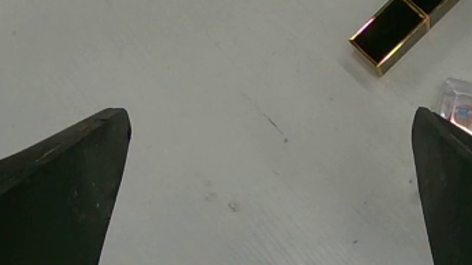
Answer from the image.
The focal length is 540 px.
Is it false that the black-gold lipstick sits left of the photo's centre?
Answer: yes
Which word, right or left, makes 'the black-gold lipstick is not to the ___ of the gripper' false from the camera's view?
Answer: right
